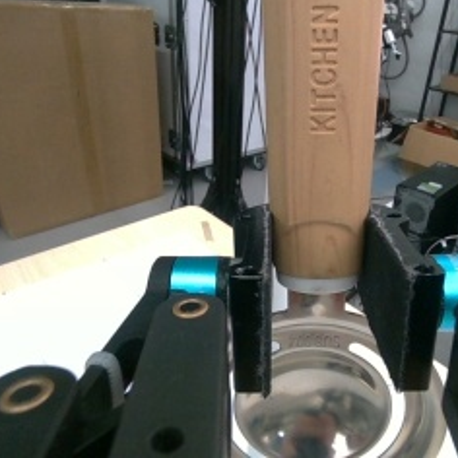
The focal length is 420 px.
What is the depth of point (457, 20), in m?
2.67
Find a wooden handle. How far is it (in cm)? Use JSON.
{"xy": [323, 26], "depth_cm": 8.4}
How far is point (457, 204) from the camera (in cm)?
168.7
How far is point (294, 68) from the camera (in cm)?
8.7
